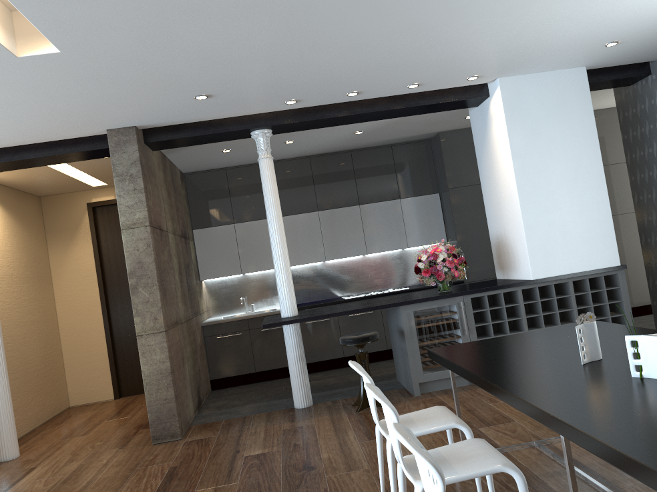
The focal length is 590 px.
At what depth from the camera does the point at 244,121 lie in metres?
6.02

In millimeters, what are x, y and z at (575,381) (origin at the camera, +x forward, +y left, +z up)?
(2562, -1070, -586)

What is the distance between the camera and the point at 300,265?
27.6 feet

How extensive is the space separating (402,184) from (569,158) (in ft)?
9.59

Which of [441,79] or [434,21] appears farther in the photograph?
[441,79]

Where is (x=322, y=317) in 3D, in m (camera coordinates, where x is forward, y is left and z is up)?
(5.70, 0.06, -0.69)

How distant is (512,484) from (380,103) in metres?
4.00

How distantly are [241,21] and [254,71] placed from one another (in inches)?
36.6

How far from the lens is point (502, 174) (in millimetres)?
6212

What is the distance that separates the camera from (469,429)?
3154 mm

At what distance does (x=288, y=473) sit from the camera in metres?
4.15

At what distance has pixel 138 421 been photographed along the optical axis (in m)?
6.65

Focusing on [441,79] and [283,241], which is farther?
[283,241]

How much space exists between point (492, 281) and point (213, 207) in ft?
13.0

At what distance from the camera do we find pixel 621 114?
7019mm

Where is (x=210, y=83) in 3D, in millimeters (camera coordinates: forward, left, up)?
(4787, 952, 1314)

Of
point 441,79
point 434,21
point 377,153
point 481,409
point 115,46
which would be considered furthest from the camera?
point 377,153

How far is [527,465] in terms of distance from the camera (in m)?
3.60

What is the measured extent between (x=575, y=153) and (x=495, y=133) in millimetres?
821

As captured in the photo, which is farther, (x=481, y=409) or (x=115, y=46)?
(x=481, y=409)

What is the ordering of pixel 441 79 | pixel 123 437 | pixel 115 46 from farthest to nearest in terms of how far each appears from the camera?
pixel 123 437, pixel 441 79, pixel 115 46

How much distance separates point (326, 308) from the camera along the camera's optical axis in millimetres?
6480

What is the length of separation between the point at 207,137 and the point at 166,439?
299 cm
